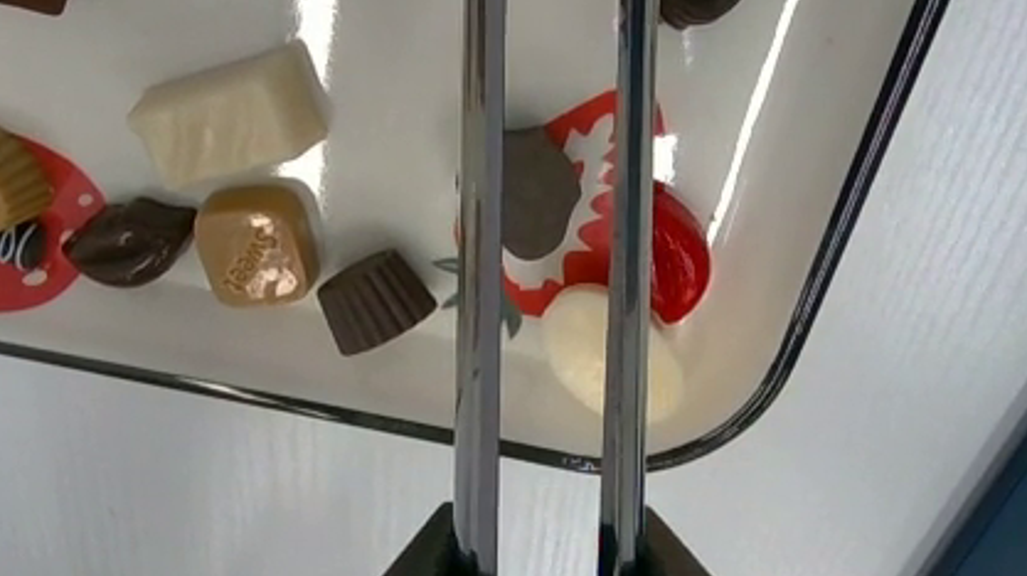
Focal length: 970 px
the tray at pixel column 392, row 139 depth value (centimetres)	21
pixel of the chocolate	column 257, row 242
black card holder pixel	not visible
